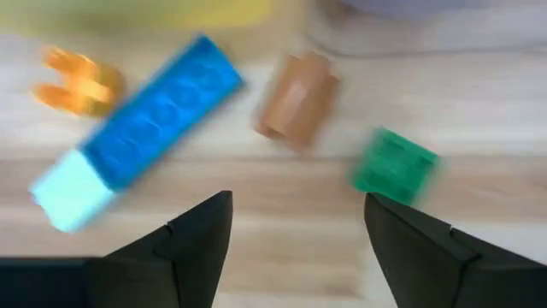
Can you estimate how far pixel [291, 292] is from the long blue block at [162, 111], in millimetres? 123 mm.
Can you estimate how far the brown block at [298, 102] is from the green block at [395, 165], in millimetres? 53 mm.
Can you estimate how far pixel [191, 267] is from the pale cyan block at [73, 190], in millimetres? 130 mm.
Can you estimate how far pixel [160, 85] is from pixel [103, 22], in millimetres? 55 mm.
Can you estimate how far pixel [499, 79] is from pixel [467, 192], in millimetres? 60 mm.
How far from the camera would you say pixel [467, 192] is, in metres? 0.14 m.
